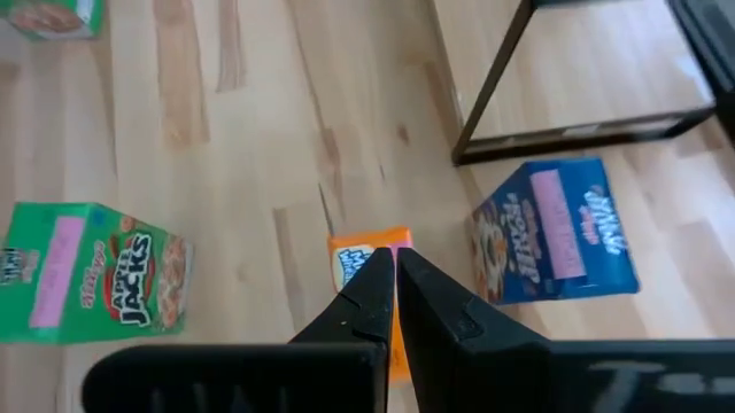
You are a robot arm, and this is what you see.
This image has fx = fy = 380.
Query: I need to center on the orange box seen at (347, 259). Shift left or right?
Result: left
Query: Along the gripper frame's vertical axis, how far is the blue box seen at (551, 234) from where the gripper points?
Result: down 2.3 centimetres
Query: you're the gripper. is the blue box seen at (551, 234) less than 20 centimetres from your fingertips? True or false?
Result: true
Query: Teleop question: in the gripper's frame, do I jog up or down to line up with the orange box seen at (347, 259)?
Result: down
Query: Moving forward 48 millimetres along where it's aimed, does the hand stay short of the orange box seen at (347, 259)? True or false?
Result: true
